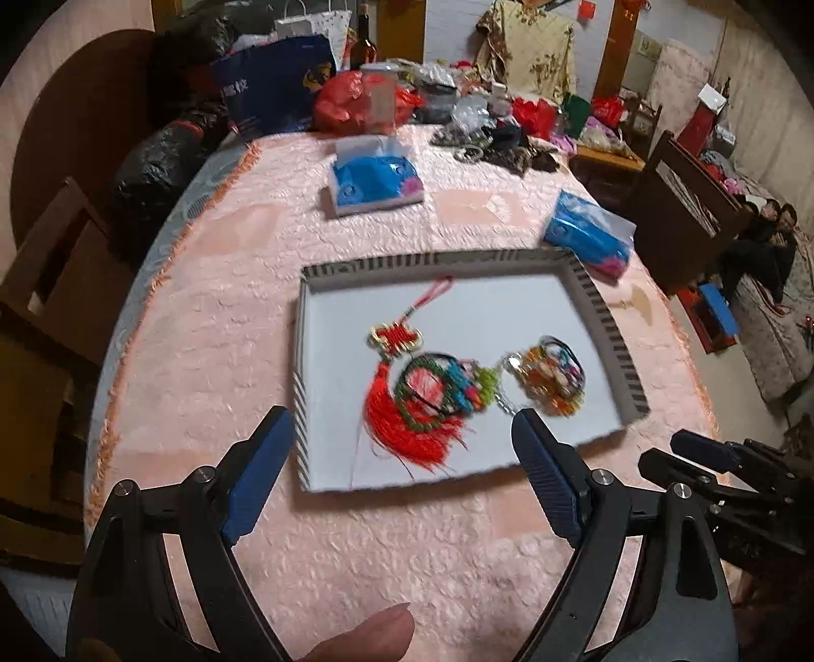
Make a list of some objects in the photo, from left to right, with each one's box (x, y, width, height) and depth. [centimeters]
1. white cardboard tray: [294, 247, 355, 245]; 34.1 cm
2. red plastic bag: [314, 71, 110, 65]; 54.1 cm
3. blue tissue pack: [331, 155, 93, 61]; 40.4 cm
4. red tassel ornament: [364, 277, 99, 194]; 26.4 cm
5. red plastic bag: [512, 98, 45, 42]; 132.6 cm
6. blue tissue pack: [544, 191, 91, 89]; 35.4 cm
7. red plastic bag: [592, 97, 33, 32]; 198.2 cm

